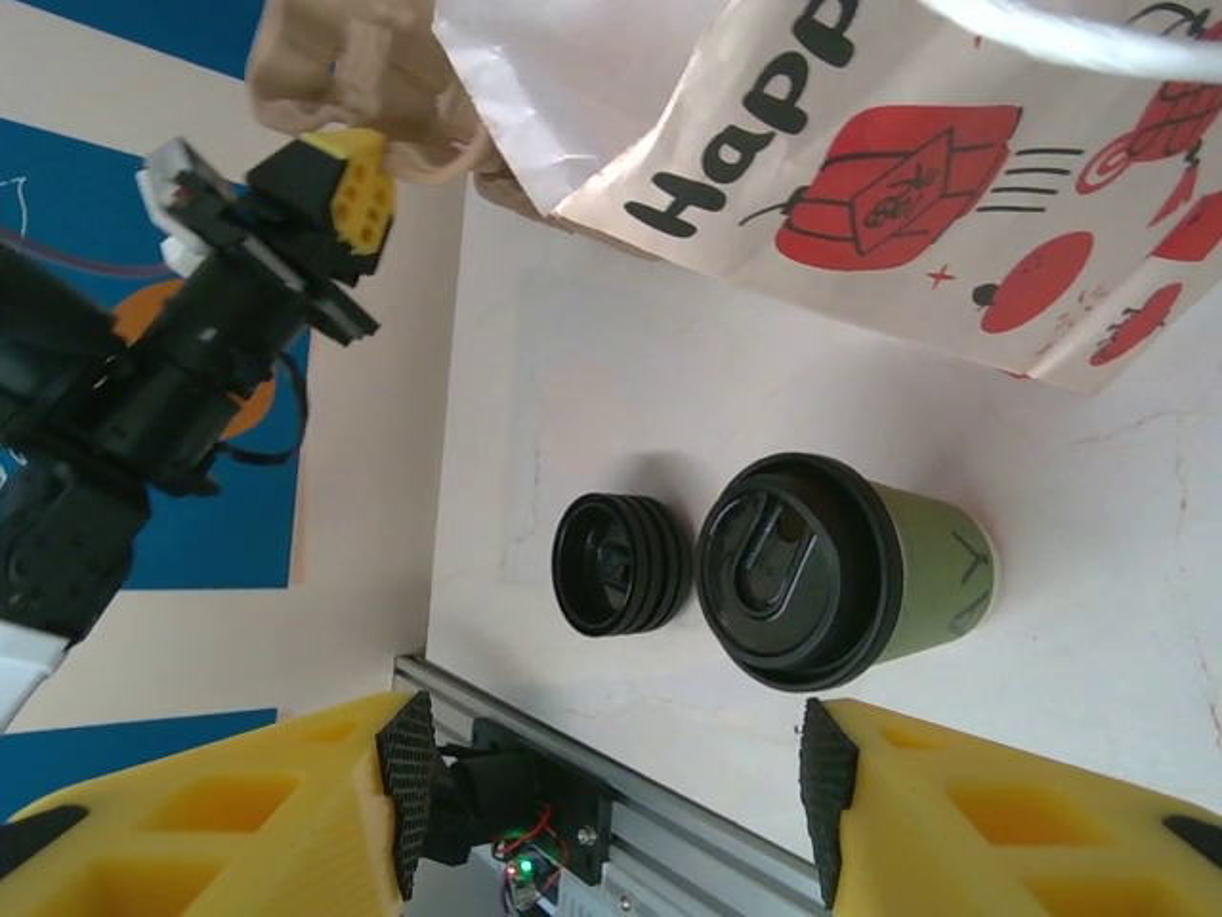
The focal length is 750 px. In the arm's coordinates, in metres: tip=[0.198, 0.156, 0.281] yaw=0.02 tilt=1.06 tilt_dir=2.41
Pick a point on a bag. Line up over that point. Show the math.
Bag: pixel (917, 172)
Where the gripper would land: right of the picture
Gap right in the picture ~ -0.002 m
Gap up in the picture ~ 0.107 m
Picture right, in the arm's axes = (cos(yaw), sin(yaw)) = (cos(0.02), sin(0.02)) = (1.000, 0.020)
Picture up, in the arm's axes = (-sin(yaw), cos(yaw)) = (-0.020, 1.000)
Move = gap right * picture right + gap up * picture up = -0.002 * (1.000, 0.020) + 0.107 * (-0.020, 1.000) = (-0.004, 0.107) m
New position = tip + move = (0.198, 0.156) + (-0.004, 0.107) = (0.194, 0.263) m
Distance to move = sqrt((-0.004)**2 + 0.107**2) = 0.107 m
Lined up before the move (within 0.02 m)? 0.107 >= 0.02, so no
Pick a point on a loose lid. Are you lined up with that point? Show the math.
Loose lid: pixel (621, 564)
Where the gripper would land: right of the picture
Gap right in the picture ~ -0.298 m
Gap up in the picture ~ 0.032 m
Picture right, in the arm's axes = (cos(yaw), sin(yaw)) = (cos(0.02), sin(0.02)) = (1.000, 0.020)
Picture up, in the arm's axes = (-sin(yaw), cos(yaw)) = (-0.020, 1.000)
Move = gap right * picture right + gap up * picture up = -0.298 * (1.000, 0.020) + 0.032 * (-0.020, 1.000) = (-0.299, 0.026) m
New position = tip + move = (0.198, 0.156) + (-0.299, 0.026) = (-0.101, 0.182) m
Distance to move = sqrt((-0.299)**2 + 0.026**2) = 0.300 m
Lined up (within 0.02 m)? 0.300 >= 0.02, so no
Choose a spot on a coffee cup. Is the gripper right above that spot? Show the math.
Coffee cup: pixel (946, 574)
Where the gripper would land: right of the picture
Gap right in the picture ~ -0.073 m
Gap up in the picture ~ 0.022 m
Picture right, in the arm's axes = (cos(yaw), sin(yaw)) = (cos(0.02), sin(0.02)) = (1.000, 0.020)
Picture up, in the arm's axes = (-sin(yaw), cos(yaw)) = (-0.020, 1.000)
Move = gap right * picture right + gap up * picture up = -0.073 * (1.000, 0.020) + 0.022 * (-0.020, 1.000) = (-0.073, 0.021) m
New position = tip + move = (0.198, 0.156) + (-0.073, 0.021) = (0.125, 0.177) m
Distance to move = sqrt((-0.073)**2 + 0.021**2) = 0.076 m
Lined up (within 0.02 m)? 0.076 >= 0.02, so no
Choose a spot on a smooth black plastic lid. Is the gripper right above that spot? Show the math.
Smooth black plastic lid: pixel (799, 570)
Where the gripper would land: right of the picture
Gap right in the picture ~ -0.095 m
Gap up in the picture ~ 0.023 m
Picture right, in the arm's axes = (cos(yaw), sin(yaw)) = (cos(0.02), sin(0.02)) = (1.000, 0.020)
Picture up, in the arm's axes = (-sin(yaw), cos(yaw)) = (-0.020, 1.000)
Move = gap right * picture right + gap up * picture up = -0.095 * (1.000, 0.020) + 0.023 * (-0.020, 1.000) = (-0.095, 0.021) m
New position = tip + move = (0.198, 0.156) + (-0.095, 0.021) = (0.103, 0.177) m
Distance to move = sqrt((-0.095)**2 + 0.021**2) = 0.097 m
Lined up (within 0.02 m)? 0.097 >= 0.02, so no
